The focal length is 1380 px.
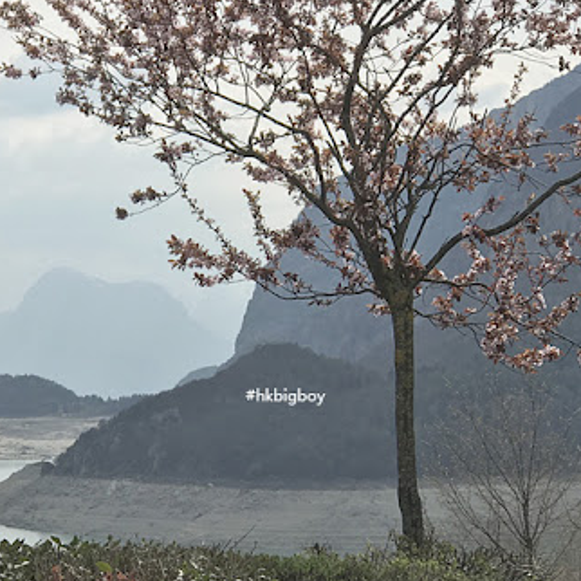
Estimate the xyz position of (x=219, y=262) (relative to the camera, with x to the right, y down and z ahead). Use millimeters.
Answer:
(-601, -233, 11687)

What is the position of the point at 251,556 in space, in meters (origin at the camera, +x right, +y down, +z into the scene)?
(-0.17, 1.14, 5.84)

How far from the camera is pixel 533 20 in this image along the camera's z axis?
11.0 meters

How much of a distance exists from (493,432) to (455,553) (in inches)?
1887

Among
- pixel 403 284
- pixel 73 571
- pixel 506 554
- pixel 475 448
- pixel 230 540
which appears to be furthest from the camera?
pixel 475 448

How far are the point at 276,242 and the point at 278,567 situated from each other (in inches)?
242

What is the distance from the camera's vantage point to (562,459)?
46023 millimetres

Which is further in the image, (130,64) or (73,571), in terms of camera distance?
(130,64)

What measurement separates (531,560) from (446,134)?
4183 millimetres

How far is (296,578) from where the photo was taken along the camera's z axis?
18.5 ft

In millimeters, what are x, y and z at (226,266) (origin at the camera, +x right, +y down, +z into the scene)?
(-538, -202, 11646)

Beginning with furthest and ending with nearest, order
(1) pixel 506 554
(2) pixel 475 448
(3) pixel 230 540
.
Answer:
(2) pixel 475 448, (1) pixel 506 554, (3) pixel 230 540

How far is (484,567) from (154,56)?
5.28 m

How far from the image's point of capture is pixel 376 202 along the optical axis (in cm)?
993

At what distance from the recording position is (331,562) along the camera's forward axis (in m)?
5.77

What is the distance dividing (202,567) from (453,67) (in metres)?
6.34

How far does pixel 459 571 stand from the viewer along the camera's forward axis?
669 cm

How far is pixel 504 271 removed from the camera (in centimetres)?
1099

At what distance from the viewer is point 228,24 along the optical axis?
34.5 feet

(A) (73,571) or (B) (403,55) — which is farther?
(B) (403,55)

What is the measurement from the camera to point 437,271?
1029 cm

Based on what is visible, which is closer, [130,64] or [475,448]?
[130,64]

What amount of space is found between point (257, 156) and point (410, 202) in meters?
1.29
